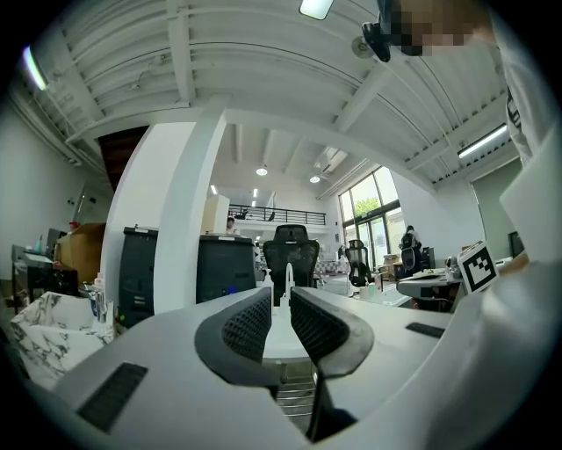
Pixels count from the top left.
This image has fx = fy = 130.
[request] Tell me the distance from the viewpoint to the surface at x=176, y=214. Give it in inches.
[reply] 29.0 in
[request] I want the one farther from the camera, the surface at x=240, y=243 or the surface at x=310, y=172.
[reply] The surface at x=310, y=172
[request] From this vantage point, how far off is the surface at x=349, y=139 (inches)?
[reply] 59.9 in
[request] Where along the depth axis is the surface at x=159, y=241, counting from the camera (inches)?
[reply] 26.3 in
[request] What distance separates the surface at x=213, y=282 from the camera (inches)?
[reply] 38.1 in
